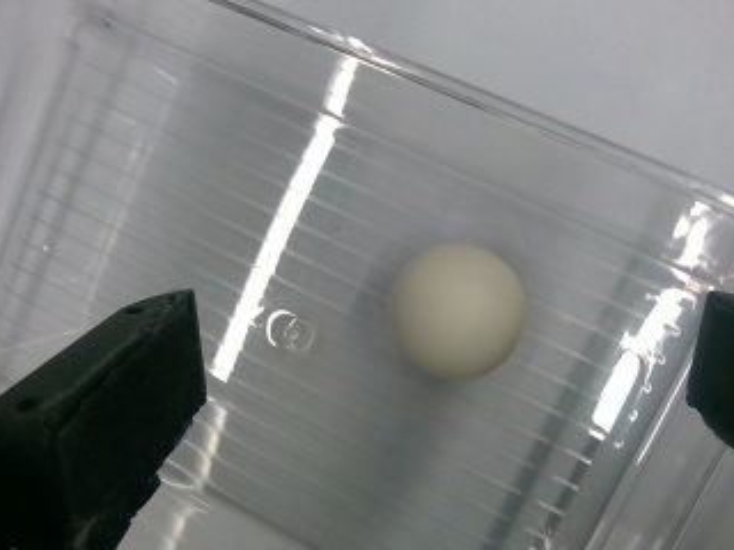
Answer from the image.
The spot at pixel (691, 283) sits 0.16 m from the camera.
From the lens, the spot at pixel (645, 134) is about 0.16 m away.
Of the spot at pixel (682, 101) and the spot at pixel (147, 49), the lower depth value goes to the spot at pixel (682, 101).
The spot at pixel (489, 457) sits 0.18 m from the camera.
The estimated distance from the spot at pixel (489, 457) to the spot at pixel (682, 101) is 0.14 m.
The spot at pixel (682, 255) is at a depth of 0.16 m.
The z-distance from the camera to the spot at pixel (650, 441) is 0.17 m.
